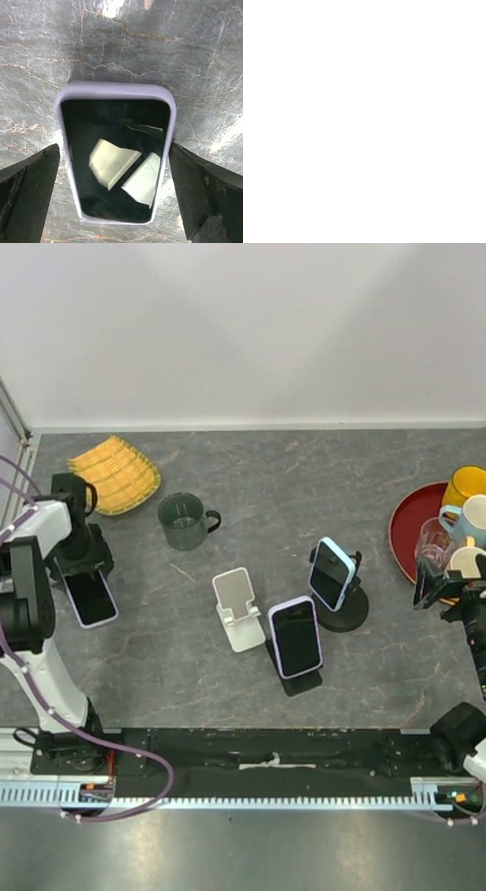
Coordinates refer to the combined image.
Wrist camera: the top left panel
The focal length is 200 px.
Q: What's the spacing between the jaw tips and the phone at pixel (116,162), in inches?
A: 0.5
